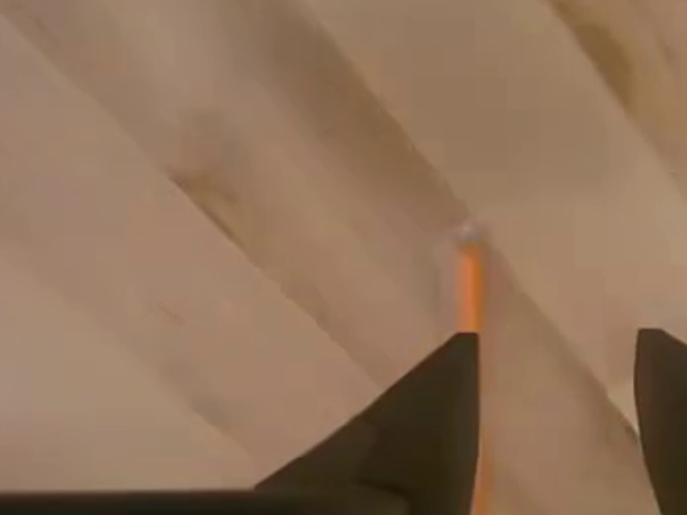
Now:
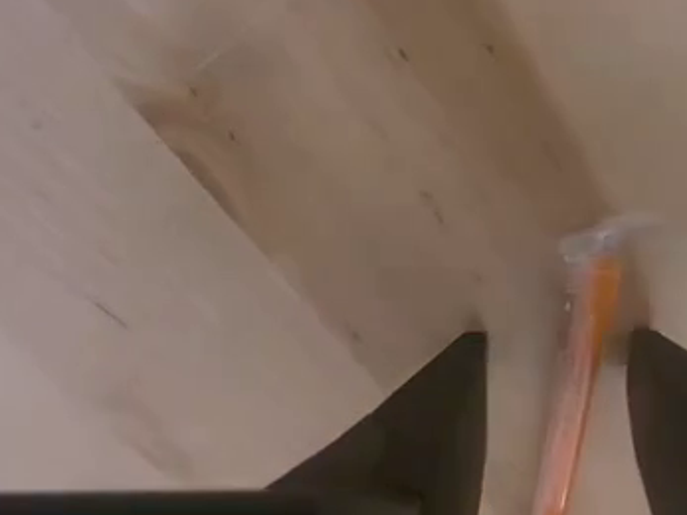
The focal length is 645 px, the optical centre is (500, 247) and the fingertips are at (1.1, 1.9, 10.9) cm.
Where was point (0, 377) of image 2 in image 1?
[103, 363]
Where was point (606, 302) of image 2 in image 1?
[477, 276]
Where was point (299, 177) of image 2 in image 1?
[274, 216]
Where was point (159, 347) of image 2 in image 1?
[201, 337]
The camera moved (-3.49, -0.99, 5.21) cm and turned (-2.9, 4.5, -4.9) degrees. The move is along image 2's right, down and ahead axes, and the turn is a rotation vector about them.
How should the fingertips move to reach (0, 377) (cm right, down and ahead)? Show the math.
In image 1: (103, 363)
Lens distortion: small
Without the rotation = (103, 363) rotated by (2.9, -4.5, 4.9) degrees = (25, 297)
Disparity in y = 297 - 377 = -80 px
Pixels from centre = 297 - 247 = 50 px
Depth = (focal length · move down - pixels from centre · move ahead) / disparity = (645 · (-0.99) - 50 · 5.21) / (-80) = (-638.55 - 260.5) / (-80) = -899.05 / (-80) = 11.2 cm
Right of the camera = (x - centre x) · depth / focal length = (0 - 500) · 11.2 / 645 = -8.7 cm
Down from the camera = (y - centre y) · depth / focal length = (377 - 247) · 11.2 / 645 = 2.3 cm
From the fingertips = (right, down, depth) - fingertips = (-8.7, 2.3, 11.2) - (1.1, 1.9, 10.9) = (-9.8, 0.4, 0.3) cm
Between the fingers? no
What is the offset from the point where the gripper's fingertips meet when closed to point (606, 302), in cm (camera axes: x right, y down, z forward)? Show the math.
In image 1: (477, 276)
Lens distortion: small
Without the rotation = (477, 276) rotated by (2.9, -4.5, 4.9) degrees = (425, 239)
Disparity in x = 425 - 606 = -181 px
Pixels from centre = 425 - 500 = -75 px
Depth = (focal length · move right - pixels from centre · move ahead) / disparity = (645 · (-3.49) - (-75) · 5.21) / (-181) = (-2251.05 - (-390.75)) / (-181) = -1860.3 / (-181) = 10.3 cm
Right of the camera = (x - centre x) · depth / focal length = (606 - 500) · 10.3 / 645 = 1.7 cm
Down from the camera = (y - centre y) · depth / focal length = (302 - 247) · 10.3 / 645 = 0.9 cm
From the fingertips = (right, down, depth) - fingertips = (1.7, 0.9, 10.3) - (1.1, 1.9, 10.9) = (0.6, -1.0, -0.6) cm
Between the fingers? maybe
